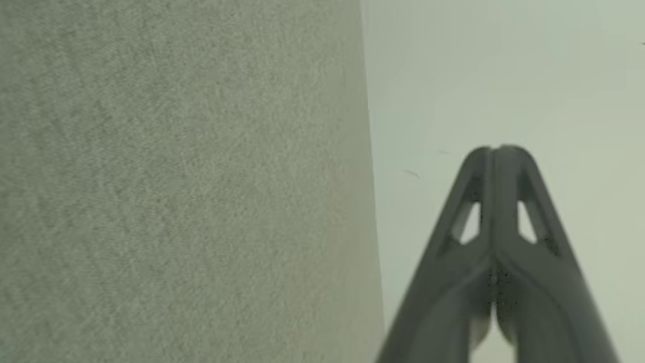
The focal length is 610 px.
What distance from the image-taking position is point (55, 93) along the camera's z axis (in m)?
0.142

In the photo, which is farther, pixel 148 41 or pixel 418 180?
pixel 418 180

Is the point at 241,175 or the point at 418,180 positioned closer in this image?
the point at 241,175

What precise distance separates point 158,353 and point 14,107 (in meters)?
0.090

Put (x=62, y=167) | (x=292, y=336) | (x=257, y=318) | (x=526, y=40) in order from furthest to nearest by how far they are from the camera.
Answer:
(x=526, y=40), (x=292, y=336), (x=257, y=318), (x=62, y=167)

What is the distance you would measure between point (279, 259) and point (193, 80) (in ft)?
0.341

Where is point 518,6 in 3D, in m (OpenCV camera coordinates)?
(0.180, -0.163, 0.534)

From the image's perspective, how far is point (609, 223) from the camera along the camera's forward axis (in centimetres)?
63.2

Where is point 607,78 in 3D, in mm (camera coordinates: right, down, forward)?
(274, -97, 543)

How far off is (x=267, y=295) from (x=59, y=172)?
5.15 inches

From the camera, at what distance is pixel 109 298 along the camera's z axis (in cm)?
17.1

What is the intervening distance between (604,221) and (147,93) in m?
0.590

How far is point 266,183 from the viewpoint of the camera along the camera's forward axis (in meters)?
0.244

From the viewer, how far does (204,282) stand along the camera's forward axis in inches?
8.41

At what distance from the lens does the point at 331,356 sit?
36.1 cm

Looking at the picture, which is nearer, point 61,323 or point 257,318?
point 61,323

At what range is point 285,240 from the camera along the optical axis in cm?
27.3

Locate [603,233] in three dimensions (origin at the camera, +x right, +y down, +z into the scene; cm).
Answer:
(31.1, 6.3, 64.3)

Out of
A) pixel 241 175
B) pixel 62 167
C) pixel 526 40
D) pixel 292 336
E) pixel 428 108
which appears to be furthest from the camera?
pixel 428 108

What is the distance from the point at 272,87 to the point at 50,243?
106 mm

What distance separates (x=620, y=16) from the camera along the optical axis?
0.504 metres

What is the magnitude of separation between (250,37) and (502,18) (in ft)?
1.305

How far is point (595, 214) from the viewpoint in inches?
24.94
